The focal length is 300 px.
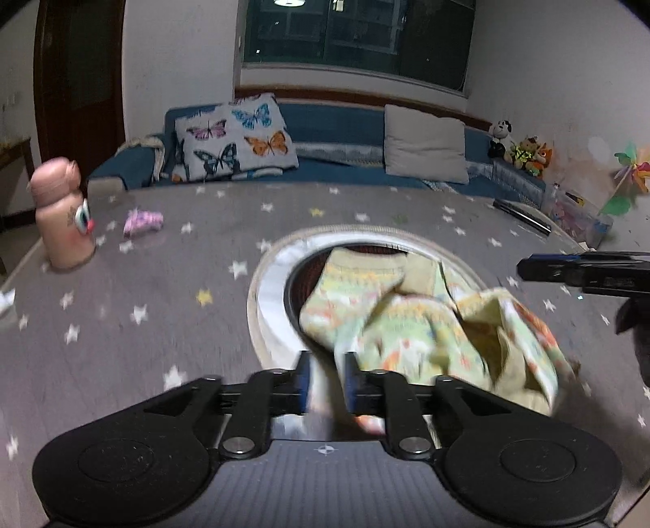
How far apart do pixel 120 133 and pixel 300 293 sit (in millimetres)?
2105

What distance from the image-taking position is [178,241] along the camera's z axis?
39.3 cm

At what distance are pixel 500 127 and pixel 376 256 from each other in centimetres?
224.5

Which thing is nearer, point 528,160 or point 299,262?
point 299,262

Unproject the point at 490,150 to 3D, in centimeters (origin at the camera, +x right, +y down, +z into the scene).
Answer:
(121.5, -101.2, 187.9)

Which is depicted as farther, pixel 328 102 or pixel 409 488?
pixel 328 102

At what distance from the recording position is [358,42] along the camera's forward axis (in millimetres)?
1986

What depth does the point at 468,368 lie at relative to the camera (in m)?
0.220

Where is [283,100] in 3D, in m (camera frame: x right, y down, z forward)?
(-0.296, -1.210, 1.712)

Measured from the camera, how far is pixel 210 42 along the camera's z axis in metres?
1.321

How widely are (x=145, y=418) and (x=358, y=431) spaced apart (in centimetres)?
18.5

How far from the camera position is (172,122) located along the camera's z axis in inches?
56.39

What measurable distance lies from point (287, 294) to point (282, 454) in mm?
283

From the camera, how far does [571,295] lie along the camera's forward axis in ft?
1.280

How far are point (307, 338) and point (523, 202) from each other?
1.960m

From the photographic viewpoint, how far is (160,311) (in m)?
0.288

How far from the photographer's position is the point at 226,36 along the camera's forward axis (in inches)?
51.96

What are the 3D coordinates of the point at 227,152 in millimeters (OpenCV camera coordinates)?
(-513, -671, 1374)

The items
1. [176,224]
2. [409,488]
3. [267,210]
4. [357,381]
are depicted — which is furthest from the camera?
[267,210]

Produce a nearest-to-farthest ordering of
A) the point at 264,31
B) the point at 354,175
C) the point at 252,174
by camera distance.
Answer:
the point at 252,174
the point at 354,175
the point at 264,31

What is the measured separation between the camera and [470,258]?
1.430 feet

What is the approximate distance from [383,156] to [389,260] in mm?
1652

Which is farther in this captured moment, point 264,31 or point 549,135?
point 264,31
